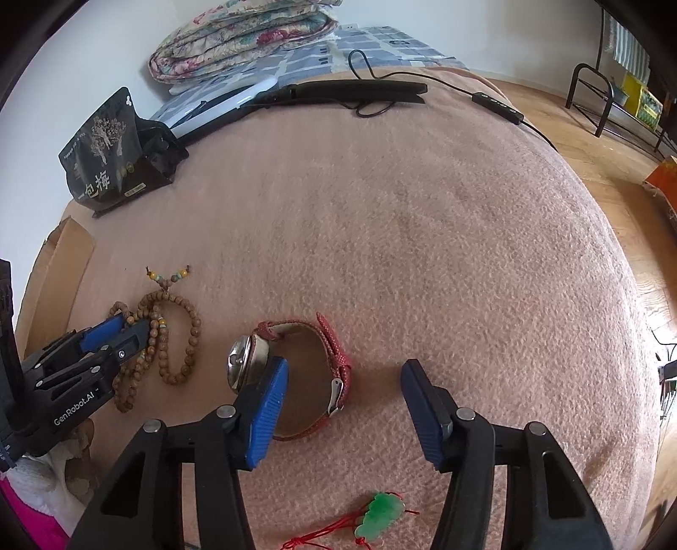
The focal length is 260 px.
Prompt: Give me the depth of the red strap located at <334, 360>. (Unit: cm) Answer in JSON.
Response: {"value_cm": 11.2}

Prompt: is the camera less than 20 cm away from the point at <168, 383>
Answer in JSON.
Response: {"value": true}

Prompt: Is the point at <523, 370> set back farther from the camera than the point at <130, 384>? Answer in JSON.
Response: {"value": false}

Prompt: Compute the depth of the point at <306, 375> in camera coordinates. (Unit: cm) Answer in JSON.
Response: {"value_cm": 12.9}

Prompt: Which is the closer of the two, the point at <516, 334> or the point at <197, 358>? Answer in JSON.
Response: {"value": "point at <516, 334>"}

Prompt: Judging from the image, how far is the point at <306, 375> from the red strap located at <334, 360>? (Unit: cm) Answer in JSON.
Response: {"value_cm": 2.6}

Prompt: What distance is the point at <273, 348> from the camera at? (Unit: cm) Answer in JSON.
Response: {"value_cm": 13.7}

